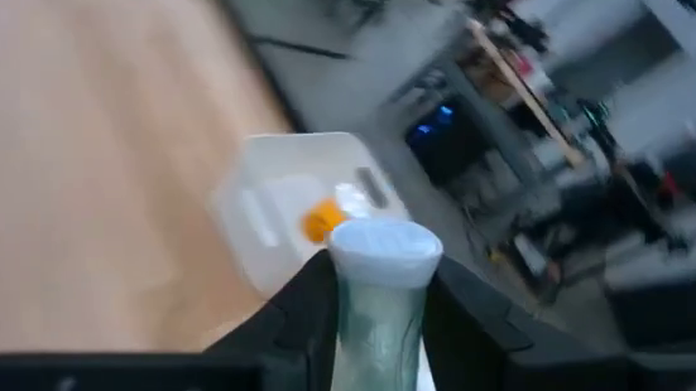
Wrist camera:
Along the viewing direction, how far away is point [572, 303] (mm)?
About 3570 millimetres from the camera.
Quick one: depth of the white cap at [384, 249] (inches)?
3.4 inches.
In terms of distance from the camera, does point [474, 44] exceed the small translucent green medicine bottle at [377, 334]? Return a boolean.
True
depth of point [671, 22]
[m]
3.326 metres or so.
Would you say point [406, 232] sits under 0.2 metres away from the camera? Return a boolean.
True
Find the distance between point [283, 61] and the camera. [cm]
That's 236.0 centimetres.
